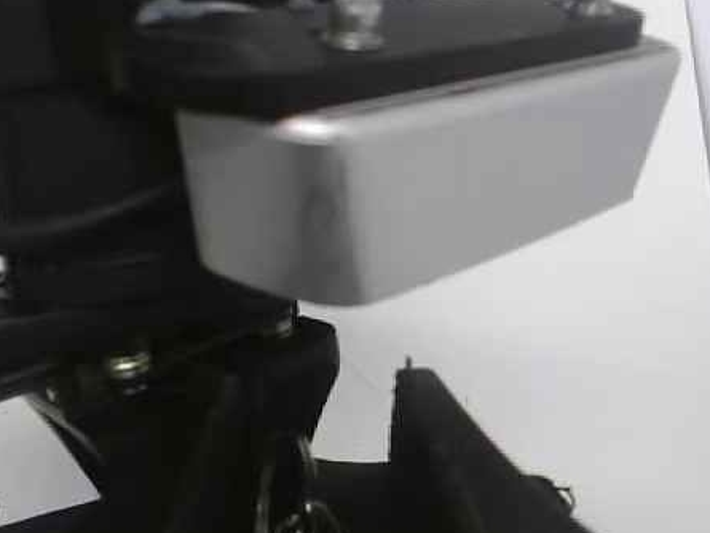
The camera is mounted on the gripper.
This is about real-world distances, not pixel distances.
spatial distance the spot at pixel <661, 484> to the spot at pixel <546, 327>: 91 millimeters.
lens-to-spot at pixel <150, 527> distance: 77 millimeters.
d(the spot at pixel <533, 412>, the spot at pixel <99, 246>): 288 millimeters.
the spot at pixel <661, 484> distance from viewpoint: 380 millimeters.
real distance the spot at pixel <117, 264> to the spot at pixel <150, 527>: 48 millimeters.
